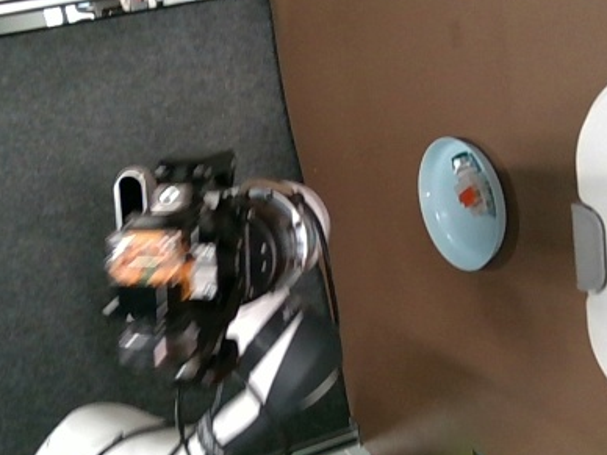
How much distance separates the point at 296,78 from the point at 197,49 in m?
0.235

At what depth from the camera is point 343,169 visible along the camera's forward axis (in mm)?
1226

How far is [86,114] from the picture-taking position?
1.329 metres

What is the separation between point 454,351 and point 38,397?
3.271 ft

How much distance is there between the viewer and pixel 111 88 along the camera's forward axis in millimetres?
1337

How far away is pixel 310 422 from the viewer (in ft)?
5.185

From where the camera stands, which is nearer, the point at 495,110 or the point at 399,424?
the point at 495,110

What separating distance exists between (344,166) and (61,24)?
67.4 cm

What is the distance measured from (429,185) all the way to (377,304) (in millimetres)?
392

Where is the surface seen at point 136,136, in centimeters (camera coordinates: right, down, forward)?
(-37.7, -20.3, 136.7)

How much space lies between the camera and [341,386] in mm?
1576

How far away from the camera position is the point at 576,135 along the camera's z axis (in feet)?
2.095

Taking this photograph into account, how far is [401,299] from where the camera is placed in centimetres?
111.3

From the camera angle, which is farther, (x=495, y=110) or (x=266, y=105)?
(x=266, y=105)

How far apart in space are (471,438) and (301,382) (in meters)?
0.618

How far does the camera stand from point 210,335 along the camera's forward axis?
38.4 centimetres

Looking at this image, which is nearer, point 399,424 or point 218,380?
point 218,380

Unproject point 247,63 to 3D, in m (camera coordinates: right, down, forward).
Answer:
(-0.129, -0.374, 1.419)

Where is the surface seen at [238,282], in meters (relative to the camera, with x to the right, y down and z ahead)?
(-0.043, 0.037, 0.398)

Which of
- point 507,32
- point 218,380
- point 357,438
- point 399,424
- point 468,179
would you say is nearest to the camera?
point 218,380

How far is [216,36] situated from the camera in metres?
1.390

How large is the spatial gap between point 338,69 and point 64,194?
0.666 meters

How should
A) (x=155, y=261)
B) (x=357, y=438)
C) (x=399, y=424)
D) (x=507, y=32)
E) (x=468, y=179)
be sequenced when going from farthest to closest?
(x=357, y=438)
(x=399, y=424)
(x=468, y=179)
(x=507, y=32)
(x=155, y=261)
